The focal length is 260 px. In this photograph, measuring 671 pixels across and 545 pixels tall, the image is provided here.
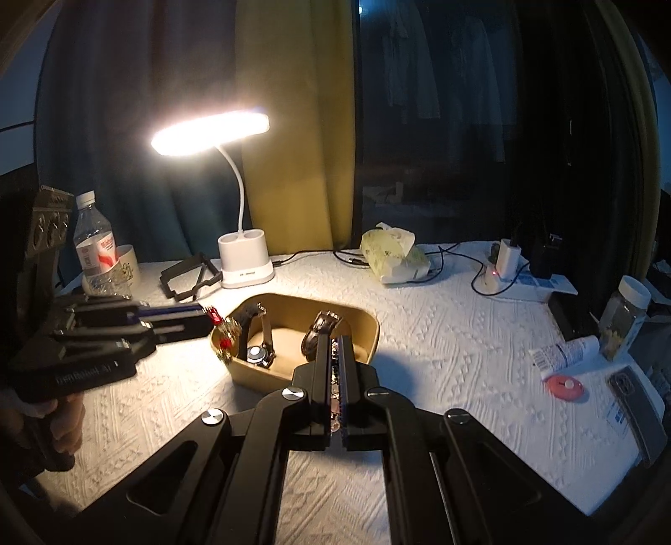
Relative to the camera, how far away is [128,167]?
0.396m

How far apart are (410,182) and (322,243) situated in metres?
0.227

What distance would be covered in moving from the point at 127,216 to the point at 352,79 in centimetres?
56.9

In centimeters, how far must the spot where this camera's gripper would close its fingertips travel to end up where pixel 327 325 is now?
10.4

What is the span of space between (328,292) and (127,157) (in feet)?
1.740

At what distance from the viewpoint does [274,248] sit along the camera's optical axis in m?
0.540

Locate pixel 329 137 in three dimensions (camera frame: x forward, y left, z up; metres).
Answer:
(0.408, 0.007, 0.248)

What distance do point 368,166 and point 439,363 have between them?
38.1cm

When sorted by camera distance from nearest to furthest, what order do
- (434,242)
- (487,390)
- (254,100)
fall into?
(487,390) < (254,100) < (434,242)

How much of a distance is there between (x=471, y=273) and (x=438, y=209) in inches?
6.70

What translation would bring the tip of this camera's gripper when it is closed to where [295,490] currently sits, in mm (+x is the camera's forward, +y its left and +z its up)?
(22, 31, -133)

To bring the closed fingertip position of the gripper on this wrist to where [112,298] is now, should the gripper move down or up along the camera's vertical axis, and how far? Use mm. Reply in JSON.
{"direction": "up", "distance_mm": 20}

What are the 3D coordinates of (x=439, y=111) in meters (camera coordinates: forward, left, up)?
(0.422, -0.221, 0.346)

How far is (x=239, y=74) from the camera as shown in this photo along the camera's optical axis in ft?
1.087

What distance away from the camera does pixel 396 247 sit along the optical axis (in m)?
0.415

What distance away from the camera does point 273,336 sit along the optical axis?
0.311 m

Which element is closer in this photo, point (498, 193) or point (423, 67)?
point (423, 67)

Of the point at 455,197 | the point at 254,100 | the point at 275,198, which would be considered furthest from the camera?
the point at 455,197

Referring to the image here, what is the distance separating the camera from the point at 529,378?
218mm

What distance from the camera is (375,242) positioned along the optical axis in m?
0.437

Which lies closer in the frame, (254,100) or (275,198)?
(254,100)

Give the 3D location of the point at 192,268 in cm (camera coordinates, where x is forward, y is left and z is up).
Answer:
(49.5, 30.1, 1.8)

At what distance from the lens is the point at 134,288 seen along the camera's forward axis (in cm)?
41.7

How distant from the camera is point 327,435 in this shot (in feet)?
0.223

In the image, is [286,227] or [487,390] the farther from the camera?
[286,227]

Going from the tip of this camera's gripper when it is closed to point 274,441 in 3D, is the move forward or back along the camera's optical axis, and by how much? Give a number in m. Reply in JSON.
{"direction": "back", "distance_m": 0.072}

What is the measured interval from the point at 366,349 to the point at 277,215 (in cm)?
33.4
